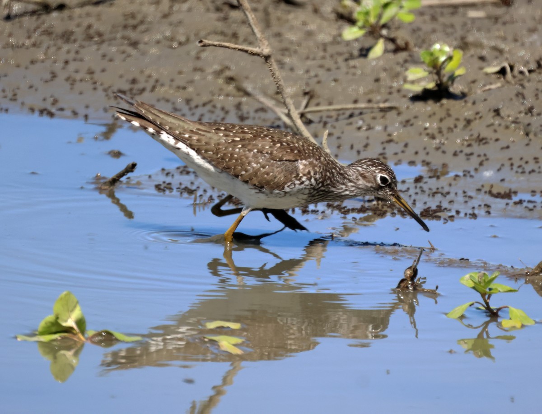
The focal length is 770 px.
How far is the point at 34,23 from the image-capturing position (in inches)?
670

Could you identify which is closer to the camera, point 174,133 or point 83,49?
point 174,133

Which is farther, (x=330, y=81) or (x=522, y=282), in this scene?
(x=330, y=81)

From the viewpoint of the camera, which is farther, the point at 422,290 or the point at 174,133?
the point at 174,133

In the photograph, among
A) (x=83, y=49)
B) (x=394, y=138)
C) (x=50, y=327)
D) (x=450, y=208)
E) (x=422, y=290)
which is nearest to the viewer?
(x=50, y=327)

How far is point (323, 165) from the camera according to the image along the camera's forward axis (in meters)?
9.04

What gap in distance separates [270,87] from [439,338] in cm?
885

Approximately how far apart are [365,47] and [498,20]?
3.09 m

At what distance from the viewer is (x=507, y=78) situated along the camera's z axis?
13148mm

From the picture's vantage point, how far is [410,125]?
1262 cm

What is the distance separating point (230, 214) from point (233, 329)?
3874 millimetres

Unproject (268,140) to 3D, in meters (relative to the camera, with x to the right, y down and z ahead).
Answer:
(-0.03, -0.78, 9.02)

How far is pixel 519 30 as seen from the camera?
15031 millimetres

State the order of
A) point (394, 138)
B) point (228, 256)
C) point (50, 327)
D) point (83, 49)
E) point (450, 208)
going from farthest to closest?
point (83, 49), point (394, 138), point (450, 208), point (228, 256), point (50, 327)

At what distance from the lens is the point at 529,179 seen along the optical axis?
1089 cm

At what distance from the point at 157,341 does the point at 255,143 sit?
3.70m

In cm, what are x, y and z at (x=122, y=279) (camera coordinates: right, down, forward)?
(-140, 68, 724)

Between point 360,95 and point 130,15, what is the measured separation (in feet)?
19.8

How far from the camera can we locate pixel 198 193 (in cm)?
1088

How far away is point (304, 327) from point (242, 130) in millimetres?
3456

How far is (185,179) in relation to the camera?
1138 cm

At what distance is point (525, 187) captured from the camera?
10719 millimetres

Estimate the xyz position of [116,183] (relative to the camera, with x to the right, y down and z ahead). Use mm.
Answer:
(-2159, -329, 10758)
